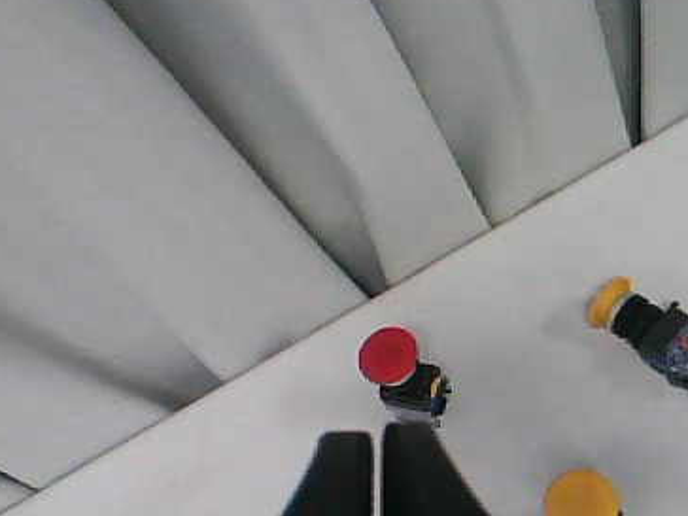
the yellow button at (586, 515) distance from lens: 46.4 cm
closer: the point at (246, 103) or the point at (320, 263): the point at (246, 103)
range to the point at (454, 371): 63.1 cm
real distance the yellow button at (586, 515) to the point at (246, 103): 28.8 cm
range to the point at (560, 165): 65.5 cm
